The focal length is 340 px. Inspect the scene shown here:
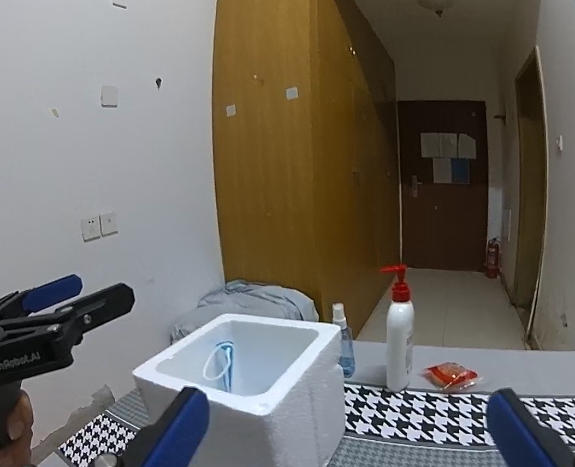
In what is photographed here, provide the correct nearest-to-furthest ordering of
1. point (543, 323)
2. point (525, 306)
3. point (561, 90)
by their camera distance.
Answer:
point (561, 90) < point (543, 323) < point (525, 306)

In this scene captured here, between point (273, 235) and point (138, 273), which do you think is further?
point (273, 235)

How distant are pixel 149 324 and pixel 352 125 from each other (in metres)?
1.684

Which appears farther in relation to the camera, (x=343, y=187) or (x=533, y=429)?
(x=343, y=187)

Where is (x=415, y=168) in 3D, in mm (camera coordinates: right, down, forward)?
(1469, -804, 3699)

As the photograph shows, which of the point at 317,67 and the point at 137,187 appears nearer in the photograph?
the point at 137,187

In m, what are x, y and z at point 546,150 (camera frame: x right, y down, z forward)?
(1.547, -0.608, 1.582)

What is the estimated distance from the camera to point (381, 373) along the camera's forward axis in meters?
0.524

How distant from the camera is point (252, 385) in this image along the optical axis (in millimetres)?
428

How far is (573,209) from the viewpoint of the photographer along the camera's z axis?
119.3 centimetres

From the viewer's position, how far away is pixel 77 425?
963mm

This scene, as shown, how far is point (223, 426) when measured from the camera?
9.72 inches

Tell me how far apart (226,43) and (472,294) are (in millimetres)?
2924

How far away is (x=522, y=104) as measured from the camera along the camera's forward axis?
212.5cm

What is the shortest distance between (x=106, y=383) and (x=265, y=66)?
1638 mm

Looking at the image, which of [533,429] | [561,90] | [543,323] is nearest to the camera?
[533,429]

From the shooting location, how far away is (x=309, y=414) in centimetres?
28.3

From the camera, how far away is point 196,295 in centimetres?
168.8

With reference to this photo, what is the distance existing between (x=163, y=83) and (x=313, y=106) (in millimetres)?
741

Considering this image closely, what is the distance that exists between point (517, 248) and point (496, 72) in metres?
2.232

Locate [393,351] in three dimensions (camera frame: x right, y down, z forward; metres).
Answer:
(0.157, 0.174, 0.458)

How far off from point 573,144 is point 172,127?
1943 millimetres

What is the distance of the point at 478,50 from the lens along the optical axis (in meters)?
2.836
